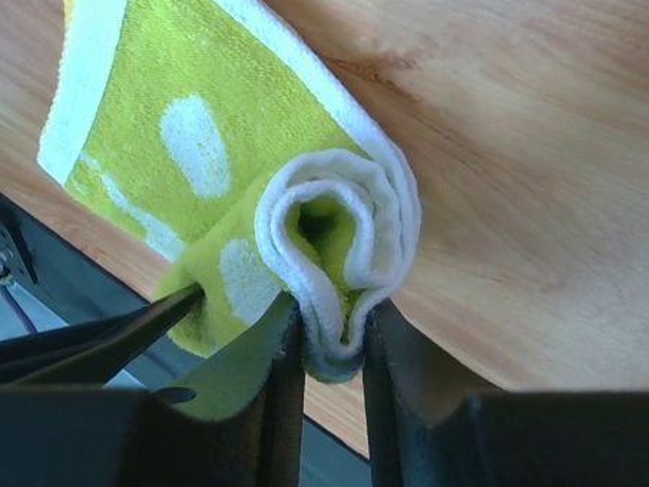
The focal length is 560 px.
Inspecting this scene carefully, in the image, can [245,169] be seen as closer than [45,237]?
Yes

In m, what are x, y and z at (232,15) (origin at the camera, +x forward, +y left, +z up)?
(0.131, 0.022, 0.055)

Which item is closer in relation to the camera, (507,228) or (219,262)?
(507,228)

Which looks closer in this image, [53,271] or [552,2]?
[552,2]

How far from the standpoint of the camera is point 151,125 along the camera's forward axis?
172mm

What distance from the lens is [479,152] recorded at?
128 mm

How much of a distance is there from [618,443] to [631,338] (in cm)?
11.8

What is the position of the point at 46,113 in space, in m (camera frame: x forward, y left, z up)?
(0.257, 0.129, 0.060)

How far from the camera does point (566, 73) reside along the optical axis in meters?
0.105

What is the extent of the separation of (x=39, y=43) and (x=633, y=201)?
0.222 meters

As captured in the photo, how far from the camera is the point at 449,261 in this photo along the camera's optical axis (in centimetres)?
15.7

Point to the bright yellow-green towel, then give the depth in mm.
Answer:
(201, 118), 157 mm

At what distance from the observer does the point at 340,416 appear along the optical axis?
0.263 meters

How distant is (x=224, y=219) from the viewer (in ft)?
0.544

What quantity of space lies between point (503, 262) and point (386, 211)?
39 mm

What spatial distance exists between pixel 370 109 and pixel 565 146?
4.9 cm

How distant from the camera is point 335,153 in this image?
126 mm

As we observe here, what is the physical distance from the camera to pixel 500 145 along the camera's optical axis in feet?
0.406
